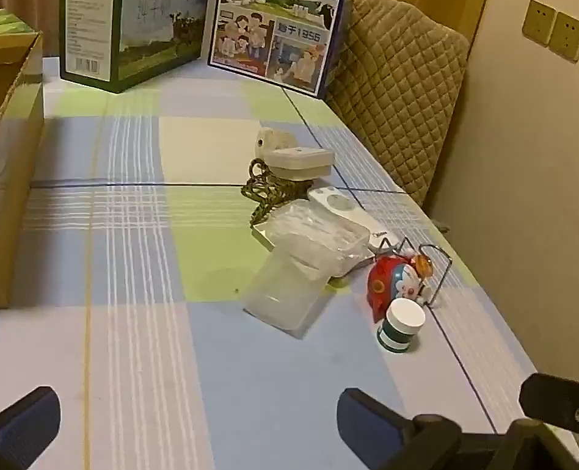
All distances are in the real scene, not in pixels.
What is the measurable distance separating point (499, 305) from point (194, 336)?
2.900 ft

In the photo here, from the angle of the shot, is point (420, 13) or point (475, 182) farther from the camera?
point (475, 182)

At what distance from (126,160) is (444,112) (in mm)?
790

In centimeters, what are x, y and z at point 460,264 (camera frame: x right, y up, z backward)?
(19.4, -2.9, -48.7)

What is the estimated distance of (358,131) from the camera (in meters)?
0.977

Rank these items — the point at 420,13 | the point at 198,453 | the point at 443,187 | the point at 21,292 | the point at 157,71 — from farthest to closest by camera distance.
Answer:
1. the point at 443,187
2. the point at 420,13
3. the point at 157,71
4. the point at 21,292
5. the point at 198,453

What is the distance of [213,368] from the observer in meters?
0.303

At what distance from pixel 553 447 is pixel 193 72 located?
2.647ft

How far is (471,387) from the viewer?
13.59 inches

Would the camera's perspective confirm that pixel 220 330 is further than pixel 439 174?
No

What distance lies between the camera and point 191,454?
0.247 meters

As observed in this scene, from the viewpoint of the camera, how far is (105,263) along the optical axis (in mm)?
359

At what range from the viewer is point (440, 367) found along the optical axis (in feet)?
1.165

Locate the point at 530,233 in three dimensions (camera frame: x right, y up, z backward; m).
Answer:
(0.539, 0.016, -0.912)

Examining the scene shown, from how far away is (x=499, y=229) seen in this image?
997 mm

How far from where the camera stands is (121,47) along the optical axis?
603 mm

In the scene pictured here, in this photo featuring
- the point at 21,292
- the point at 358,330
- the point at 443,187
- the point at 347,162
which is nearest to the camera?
the point at 21,292

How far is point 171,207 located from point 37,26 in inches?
55.68

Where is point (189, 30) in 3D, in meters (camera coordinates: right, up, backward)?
(-0.168, 0.379, -0.765)

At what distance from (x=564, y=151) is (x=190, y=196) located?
2.560 feet

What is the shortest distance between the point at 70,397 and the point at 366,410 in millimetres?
219

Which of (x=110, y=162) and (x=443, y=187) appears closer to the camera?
(x=110, y=162)

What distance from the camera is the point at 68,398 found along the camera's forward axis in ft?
0.825
